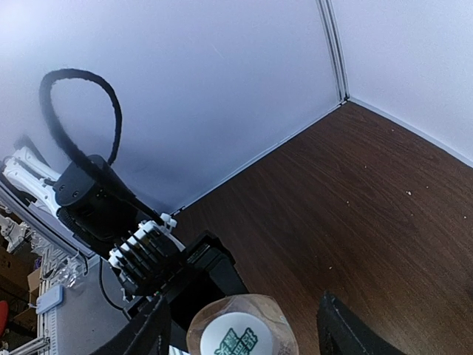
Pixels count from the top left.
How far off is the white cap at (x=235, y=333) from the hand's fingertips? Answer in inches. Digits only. 0.4
